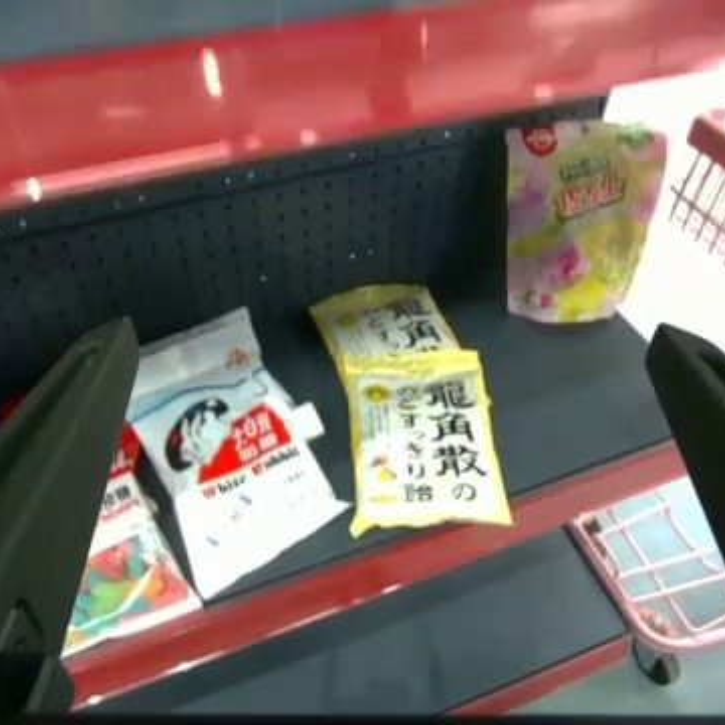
**I need the width of the yellow bag at 425,466. Give it in centimetres. Format: JSON**
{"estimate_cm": 12.2}

**i need the depth for the yellow bag at 425,466
Give it in centimetres. Format: JSON**
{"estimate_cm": 55.9}

